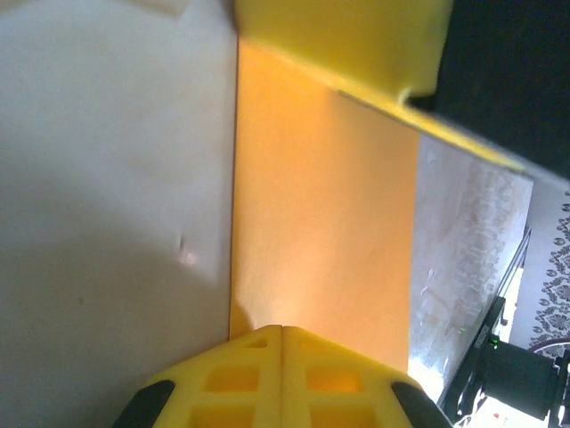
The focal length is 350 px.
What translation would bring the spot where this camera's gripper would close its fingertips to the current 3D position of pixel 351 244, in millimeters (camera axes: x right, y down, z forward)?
(24, -25, 28)

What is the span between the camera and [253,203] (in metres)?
0.082

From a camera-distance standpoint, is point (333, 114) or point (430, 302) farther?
point (430, 302)

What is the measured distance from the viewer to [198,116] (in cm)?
6.6

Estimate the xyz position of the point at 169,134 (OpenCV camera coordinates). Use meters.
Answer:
(-0.020, -0.015, 0.062)

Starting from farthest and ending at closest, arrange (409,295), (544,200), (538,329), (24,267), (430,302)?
(538,329), (544,200), (430,302), (409,295), (24,267)

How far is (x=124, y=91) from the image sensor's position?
0.055 m

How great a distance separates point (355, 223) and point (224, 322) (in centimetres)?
6.0

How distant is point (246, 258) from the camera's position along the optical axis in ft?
0.274

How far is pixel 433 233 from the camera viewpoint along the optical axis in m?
0.189

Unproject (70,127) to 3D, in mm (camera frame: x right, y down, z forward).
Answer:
(-30, -13, 50)

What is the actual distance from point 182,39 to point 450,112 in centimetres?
4.6

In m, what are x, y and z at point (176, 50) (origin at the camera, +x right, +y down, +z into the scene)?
(-0.018, -0.029, 0.060)

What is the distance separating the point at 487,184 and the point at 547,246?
433mm

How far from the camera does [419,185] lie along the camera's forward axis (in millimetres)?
160

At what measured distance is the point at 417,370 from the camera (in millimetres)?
222

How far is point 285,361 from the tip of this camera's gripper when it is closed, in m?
0.023

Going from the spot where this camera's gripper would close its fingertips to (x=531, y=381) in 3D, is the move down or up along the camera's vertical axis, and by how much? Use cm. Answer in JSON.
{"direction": "down", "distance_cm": 12.7}

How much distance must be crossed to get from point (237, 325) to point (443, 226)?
15.8 centimetres

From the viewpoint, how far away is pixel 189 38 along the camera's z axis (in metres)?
0.061

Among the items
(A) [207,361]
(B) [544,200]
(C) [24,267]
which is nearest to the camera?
(C) [24,267]

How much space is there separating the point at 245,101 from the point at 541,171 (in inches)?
2.14

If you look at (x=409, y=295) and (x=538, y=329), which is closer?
(x=409, y=295)

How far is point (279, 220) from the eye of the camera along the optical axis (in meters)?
0.091

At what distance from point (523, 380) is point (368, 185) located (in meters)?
0.352

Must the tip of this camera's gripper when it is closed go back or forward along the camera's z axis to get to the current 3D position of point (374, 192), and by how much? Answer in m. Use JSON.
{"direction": "forward", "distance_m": 0.034}

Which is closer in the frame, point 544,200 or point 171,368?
point 171,368
